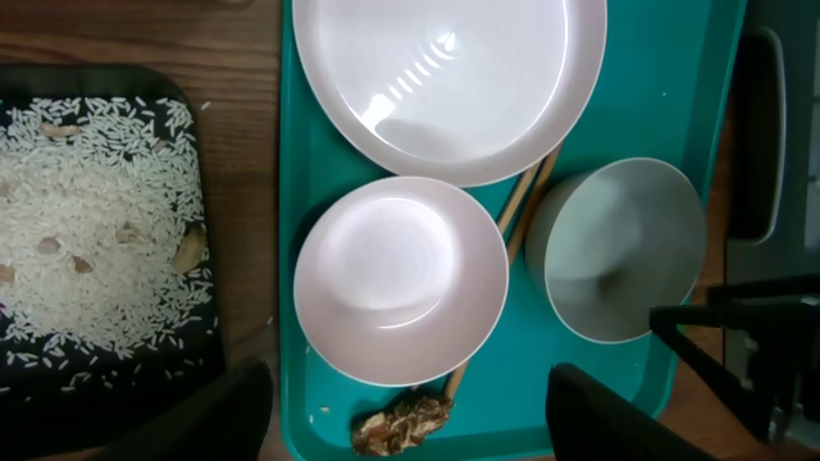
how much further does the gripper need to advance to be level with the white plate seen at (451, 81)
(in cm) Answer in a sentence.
The approach-axis offset between the TCP and the white plate seen at (451, 81) is 19.8 centimeters.
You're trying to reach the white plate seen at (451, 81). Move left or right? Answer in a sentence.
Relative to my fingers, the white plate seen at (451, 81) is on my right.
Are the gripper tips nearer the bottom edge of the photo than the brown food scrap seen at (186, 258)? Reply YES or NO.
YES.
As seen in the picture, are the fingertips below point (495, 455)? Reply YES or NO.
NO.
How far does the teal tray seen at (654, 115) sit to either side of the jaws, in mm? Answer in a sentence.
With respect to the gripper tips, the lateral displacement of the teal tray seen at (654, 115) is 175 millimeters to the right.
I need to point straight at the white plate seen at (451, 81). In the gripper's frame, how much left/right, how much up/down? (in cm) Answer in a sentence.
The alignment correction needed for the white plate seen at (451, 81) in the gripper's frame is 2.5 centimeters to the right and 4.3 centimeters up.
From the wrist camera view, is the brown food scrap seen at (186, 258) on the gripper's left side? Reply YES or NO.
YES
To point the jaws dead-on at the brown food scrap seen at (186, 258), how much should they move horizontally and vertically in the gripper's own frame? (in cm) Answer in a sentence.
The alignment correction needed for the brown food scrap seen at (186, 258) in the gripper frame is 12.9 centimeters to the left and 4.7 centimeters down.
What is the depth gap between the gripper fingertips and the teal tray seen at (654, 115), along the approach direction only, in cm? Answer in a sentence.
Along the tool axis, the teal tray seen at (654, 115) sits beyond the tool tip by 23.3 centimeters.
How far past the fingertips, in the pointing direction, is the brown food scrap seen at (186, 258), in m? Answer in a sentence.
Moving straight along its axis, the tool tip reaches the level of the brown food scrap seen at (186, 258) after 0.137 meters.
